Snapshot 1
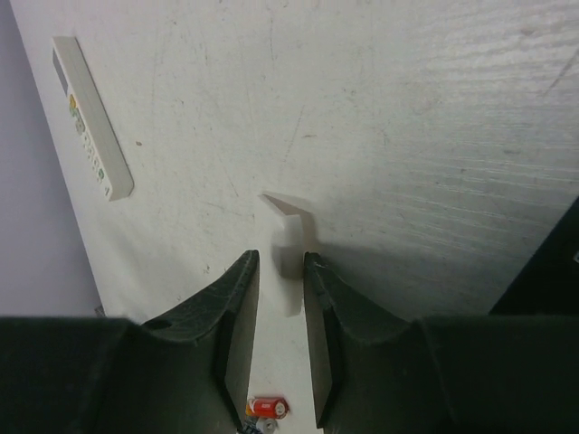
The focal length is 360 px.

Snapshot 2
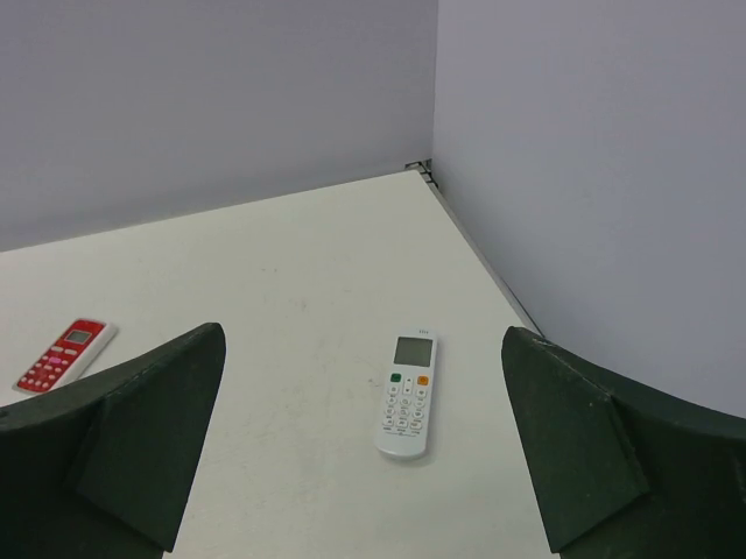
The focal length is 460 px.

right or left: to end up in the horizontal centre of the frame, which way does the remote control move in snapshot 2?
right

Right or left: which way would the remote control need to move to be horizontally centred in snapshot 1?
right

